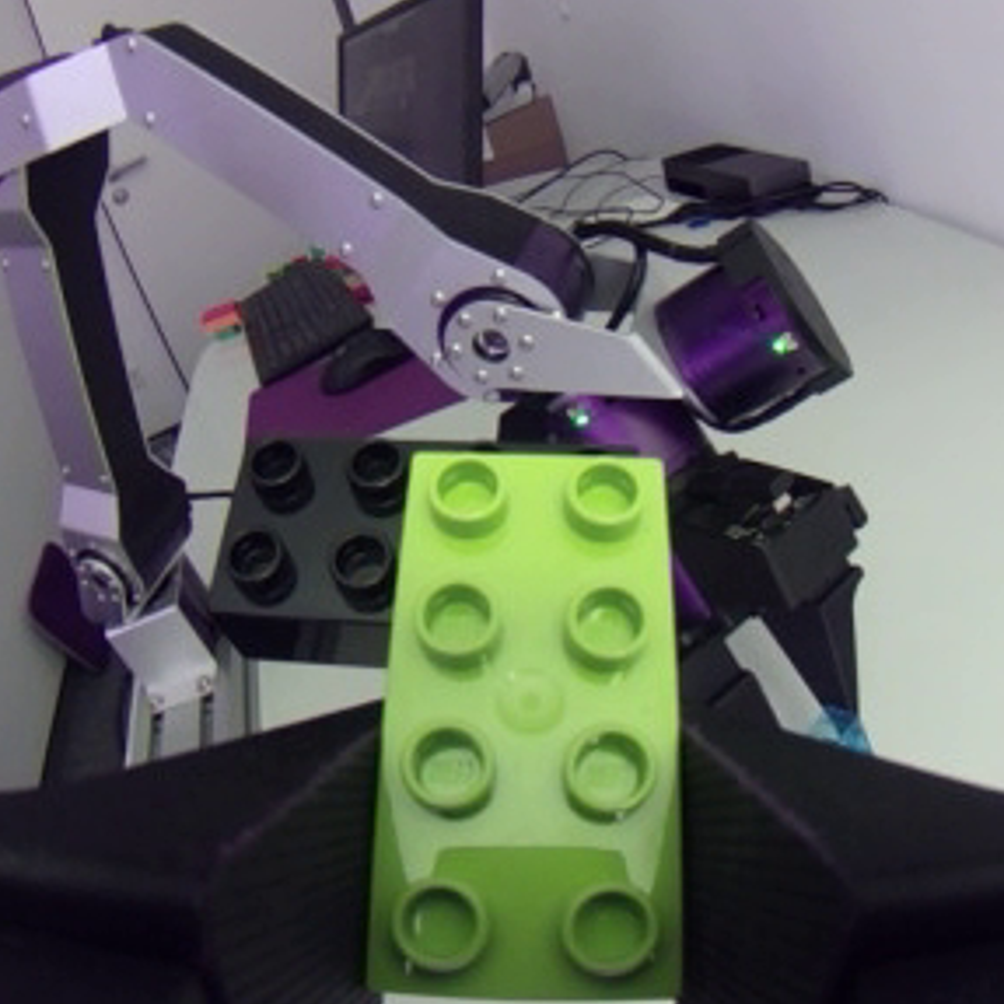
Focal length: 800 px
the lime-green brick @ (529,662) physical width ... 3cm.
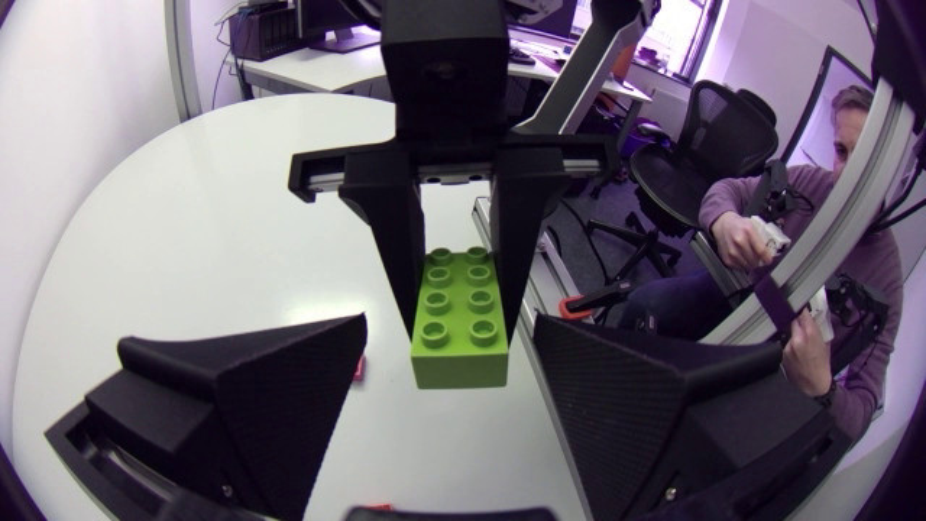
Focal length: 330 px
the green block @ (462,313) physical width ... 3cm.
